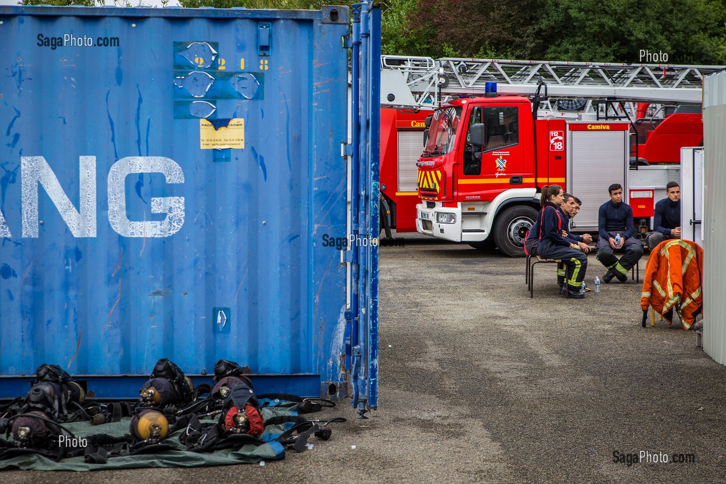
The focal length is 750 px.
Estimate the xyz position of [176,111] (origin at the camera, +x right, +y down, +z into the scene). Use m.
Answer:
(-1.28, -0.89, 5.12)

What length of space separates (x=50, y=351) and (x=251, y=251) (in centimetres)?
154

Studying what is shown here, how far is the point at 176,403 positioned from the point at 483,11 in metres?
27.0

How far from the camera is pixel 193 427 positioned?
4.48 metres

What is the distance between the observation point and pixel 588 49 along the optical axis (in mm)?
26438

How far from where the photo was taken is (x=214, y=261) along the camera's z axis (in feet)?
17.1

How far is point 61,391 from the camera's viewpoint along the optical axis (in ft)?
15.5

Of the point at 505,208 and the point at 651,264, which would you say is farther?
the point at 505,208

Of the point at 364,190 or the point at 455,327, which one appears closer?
the point at 364,190

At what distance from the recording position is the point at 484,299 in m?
9.74

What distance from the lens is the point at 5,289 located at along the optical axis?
5.09m

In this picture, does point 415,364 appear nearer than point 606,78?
Yes

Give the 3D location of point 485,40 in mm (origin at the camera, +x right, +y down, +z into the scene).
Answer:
(4645, -7621, 28375)

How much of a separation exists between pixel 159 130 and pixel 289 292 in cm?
142

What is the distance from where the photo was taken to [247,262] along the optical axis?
5230 millimetres

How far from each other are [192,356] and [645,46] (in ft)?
81.2

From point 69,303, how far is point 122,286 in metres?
0.38

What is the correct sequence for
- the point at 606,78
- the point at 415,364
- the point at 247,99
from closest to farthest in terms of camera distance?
the point at 247,99, the point at 415,364, the point at 606,78

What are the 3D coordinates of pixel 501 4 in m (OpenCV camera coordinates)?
(5.29, -9.08, 28.70)

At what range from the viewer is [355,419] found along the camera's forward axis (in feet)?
16.5

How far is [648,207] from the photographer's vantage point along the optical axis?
14617 millimetres

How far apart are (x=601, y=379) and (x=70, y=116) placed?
4.46 m

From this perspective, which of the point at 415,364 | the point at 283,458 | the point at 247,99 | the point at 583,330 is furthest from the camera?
the point at 583,330
